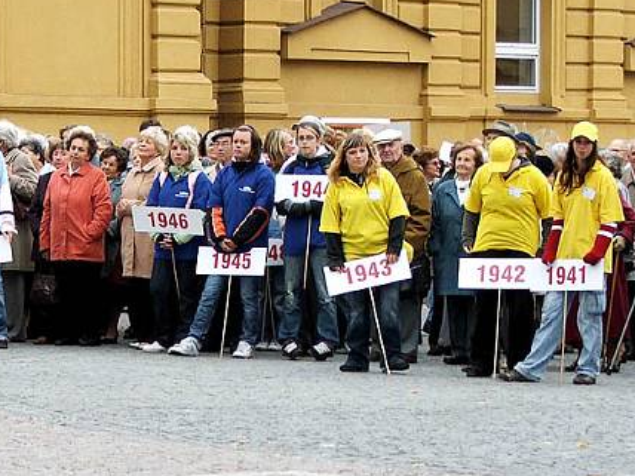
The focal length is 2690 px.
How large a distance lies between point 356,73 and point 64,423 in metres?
23.3

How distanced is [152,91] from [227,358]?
13806mm

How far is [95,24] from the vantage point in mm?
33868

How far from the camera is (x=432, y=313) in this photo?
73.7 ft

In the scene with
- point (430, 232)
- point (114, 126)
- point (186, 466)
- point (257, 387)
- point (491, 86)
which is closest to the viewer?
point (186, 466)

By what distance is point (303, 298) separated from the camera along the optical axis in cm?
2112

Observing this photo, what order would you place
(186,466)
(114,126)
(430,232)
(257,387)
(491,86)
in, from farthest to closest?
(491,86)
(114,126)
(430,232)
(257,387)
(186,466)

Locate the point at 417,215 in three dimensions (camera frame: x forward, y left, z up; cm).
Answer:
(2064, -77, 17)

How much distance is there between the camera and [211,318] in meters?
21.2

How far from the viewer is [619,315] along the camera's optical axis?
787 inches

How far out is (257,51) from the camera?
119ft

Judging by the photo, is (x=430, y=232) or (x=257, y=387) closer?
(x=257, y=387)

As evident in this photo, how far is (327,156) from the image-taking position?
20.7 metres

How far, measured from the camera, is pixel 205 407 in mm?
15912

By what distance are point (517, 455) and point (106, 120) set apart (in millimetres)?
20737

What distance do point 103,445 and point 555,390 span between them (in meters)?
4.80

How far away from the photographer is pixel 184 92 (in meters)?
34.4

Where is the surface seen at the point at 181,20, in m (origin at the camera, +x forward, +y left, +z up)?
(34.71, 1.75, 2.82)

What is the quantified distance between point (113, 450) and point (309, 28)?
23924 mm

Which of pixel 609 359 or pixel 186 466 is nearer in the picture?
pixel 186 466

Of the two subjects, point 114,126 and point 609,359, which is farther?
point 114,126

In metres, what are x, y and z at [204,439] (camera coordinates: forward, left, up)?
(14.06, 0.59, -1.06)

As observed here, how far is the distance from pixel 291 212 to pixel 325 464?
7.85 m
